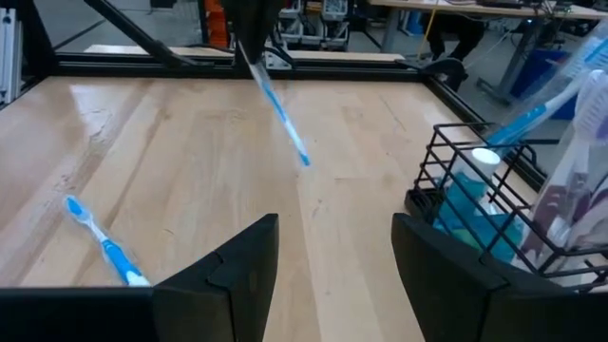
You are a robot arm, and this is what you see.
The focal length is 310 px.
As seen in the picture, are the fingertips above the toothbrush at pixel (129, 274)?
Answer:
Yes.
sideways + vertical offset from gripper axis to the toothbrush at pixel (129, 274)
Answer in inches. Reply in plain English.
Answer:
Go 6.0 inches left and 4.2 inches down.
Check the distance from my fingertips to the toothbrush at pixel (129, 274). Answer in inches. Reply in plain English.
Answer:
Around 8.4 inches, I'd say.
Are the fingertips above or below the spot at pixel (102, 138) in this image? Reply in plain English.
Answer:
In the image, the fingertips are below the spot at pixel (102, 138).
